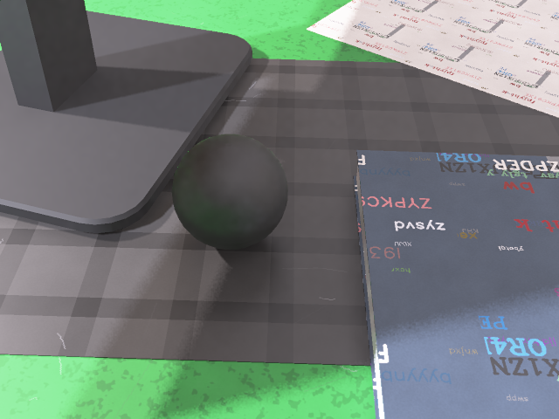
1. checking depth order, point (438, 12) or the ball near (230, 191) nearer the camera?
the ball near (230, 191)
2. What distance separates point (538, 317) from the camera? Roughly is fine.
27 cm
3. So how far away from us is point (402, 274) in this picture? Roughly is fine.
29 cm
4. What's the camera depth reading for point (446, 106)? Roughly is fine.
43 cm
